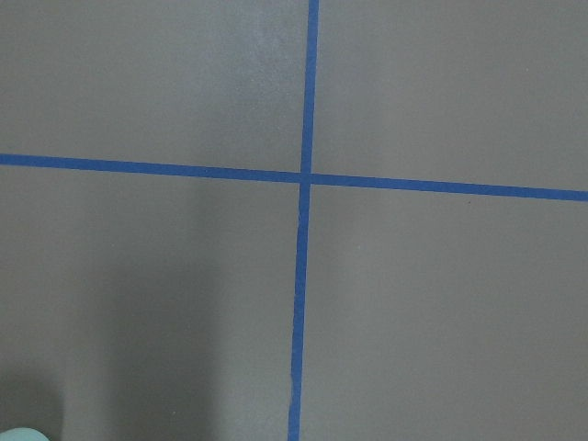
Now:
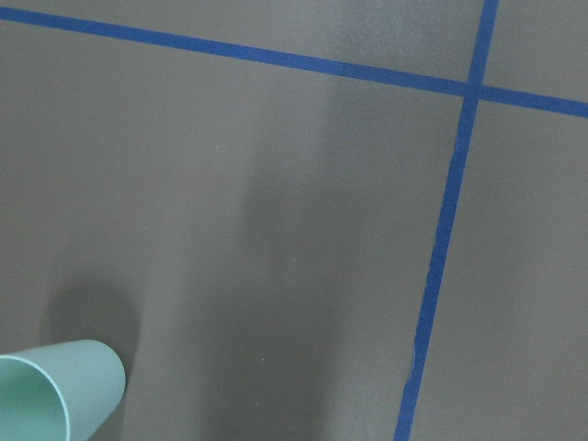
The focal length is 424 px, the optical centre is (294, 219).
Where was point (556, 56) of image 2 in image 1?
[358, 147]
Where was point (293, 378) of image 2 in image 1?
[200, 423]
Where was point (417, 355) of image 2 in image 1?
[294, 383]
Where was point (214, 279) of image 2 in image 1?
[123, 354]
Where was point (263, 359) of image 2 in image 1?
[173, 413]
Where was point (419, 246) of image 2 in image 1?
[283, 299]
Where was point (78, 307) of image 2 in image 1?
[3, 400]
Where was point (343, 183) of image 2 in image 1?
[219, 259]
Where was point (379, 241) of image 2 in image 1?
[253, 300]
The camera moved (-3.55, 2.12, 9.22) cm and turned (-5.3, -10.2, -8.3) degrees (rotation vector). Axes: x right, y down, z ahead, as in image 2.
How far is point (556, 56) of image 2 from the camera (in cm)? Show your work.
In image 1: (358, 147)
Lens distortion: small
Without the rotation = (358, 147) rotated by (5.3, 10.2, 8.3) degrees = (454, 118)
Parallax in x = 454 - 556 = -102 px
Pixels from centre = 454 - 294 = 160 px
Depth = (focal length * move right - pixels from centre * move ahead) / parallax = (424 * (-3.55) - 160 * 9.22) / (-102) = (-1505.2 - 1475.2) / (-102) = -2980.4 / (-102) = 29.2 cm
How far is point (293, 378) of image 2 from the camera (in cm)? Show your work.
In image 1: (200, 423)
Lens distortion: small
Without the rotation = (200, 423) rotated by (5.3, 10.2, 8.3) degrees = (255, 363)
Parallax in x = 255 - 293 = -38 px
Pixels from centre = 255 - 294 = -39 px
Depth = (focal length * move right - pixels from centre * move ahead) / parallax = (424 * (-3.55) - (-39) * 9.22) / (-38) = (-1505.2 - (-359.58)) / (-38) = -1145.62 / (-38) = 30.1 cm
